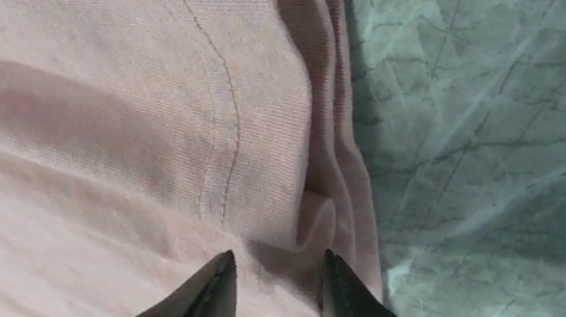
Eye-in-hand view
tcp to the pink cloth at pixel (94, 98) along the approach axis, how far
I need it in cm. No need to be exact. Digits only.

4

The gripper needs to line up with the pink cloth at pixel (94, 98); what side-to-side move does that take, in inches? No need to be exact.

left by 2

